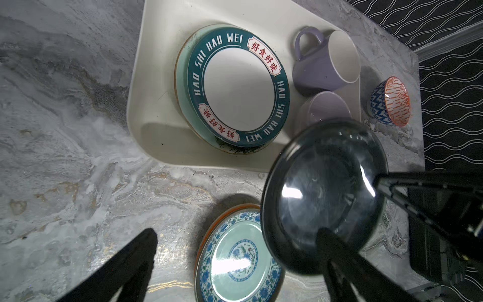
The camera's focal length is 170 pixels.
Suppose the lavender mug gets bumped leftward in the photo. Does that move it toward the centre?
A) yes
B) no
=> A
Suppose a robot must pull the black plate seen at (319, 192), not push it, so it lines up with the image centre. Which side of the black plate seen at (319, 192) should the gripper hold, right or left?
A) left
B) right
=> A
